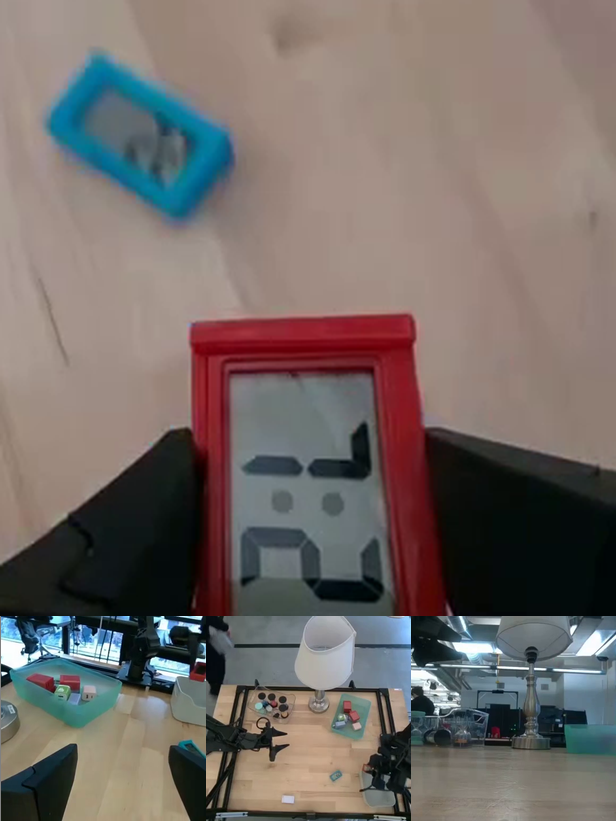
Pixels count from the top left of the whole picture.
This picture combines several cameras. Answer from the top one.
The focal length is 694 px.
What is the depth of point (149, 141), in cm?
24.9
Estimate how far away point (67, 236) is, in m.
0.261
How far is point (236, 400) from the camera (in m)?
0.101
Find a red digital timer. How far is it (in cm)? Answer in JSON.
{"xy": [307, 523], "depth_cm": 9.3}
